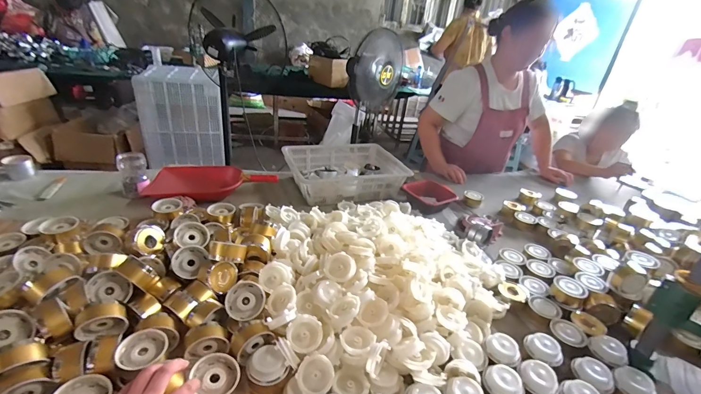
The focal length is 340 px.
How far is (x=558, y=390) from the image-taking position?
0.56 metres

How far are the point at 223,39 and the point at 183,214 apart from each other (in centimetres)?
102.8

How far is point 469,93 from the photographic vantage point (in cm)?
126.8

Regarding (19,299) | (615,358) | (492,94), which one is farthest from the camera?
(492,94)

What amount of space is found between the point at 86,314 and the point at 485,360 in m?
0.66

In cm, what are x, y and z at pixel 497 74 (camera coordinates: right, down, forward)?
(55.7, -46.4, 127.1)

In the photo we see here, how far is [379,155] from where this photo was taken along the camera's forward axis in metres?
1.26

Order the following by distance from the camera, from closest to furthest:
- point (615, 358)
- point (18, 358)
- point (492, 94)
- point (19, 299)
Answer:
point (18, 358) → point (19, 299) → point (615, 358) → point (492, 94)

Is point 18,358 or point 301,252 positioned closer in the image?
point 18,358

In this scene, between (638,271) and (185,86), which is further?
(185,86)

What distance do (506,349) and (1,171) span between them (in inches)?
56.92

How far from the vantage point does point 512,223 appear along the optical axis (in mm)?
1060

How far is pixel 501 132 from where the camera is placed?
1.30m

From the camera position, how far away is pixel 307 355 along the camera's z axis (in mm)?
528

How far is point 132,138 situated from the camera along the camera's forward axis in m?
2.33

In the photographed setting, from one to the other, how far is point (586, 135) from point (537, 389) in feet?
4.80

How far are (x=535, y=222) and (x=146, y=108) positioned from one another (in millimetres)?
2391

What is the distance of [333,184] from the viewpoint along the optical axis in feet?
3.42

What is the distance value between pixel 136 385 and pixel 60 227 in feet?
1.72

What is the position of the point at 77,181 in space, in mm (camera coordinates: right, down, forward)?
(-831, -47, 1019)

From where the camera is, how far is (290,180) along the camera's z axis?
112.5 centimetres

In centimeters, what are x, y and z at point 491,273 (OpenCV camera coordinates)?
(32.4, 17.6, 77.3)

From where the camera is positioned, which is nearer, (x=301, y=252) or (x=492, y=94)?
(x=301, y=252)
